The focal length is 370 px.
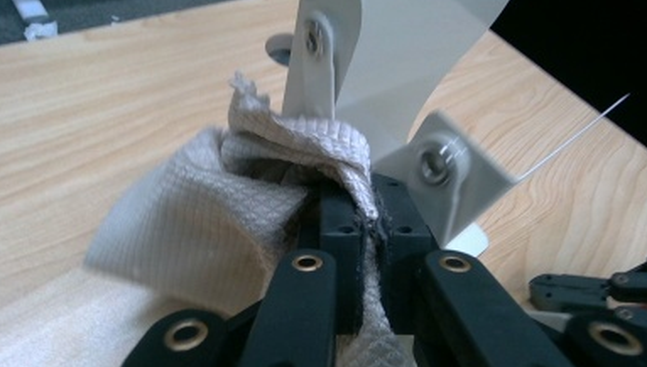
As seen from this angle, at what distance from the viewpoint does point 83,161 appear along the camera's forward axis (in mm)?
223

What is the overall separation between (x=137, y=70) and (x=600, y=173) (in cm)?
40.5

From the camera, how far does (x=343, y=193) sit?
0.321 feet

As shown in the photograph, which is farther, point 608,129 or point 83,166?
point 608,129

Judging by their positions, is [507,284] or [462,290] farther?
[507,284]

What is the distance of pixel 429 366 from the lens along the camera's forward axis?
0.071 m

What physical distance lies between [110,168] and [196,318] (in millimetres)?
200

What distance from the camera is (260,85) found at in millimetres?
295

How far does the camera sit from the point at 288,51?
0.322 meters

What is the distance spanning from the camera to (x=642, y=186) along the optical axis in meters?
0.336

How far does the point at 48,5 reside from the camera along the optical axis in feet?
3.847

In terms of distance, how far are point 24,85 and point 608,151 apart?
494 millimetres

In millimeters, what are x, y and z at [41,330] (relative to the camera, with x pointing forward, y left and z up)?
(171, 133, -69)

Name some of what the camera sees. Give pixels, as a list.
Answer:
- beige waffle-weave cloth (244,202)

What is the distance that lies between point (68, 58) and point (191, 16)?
107mm

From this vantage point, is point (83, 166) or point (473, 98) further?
point (473, 98)

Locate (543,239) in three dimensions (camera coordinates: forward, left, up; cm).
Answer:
(27.3, -16.4, -4.2)

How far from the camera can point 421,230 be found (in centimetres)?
8.1
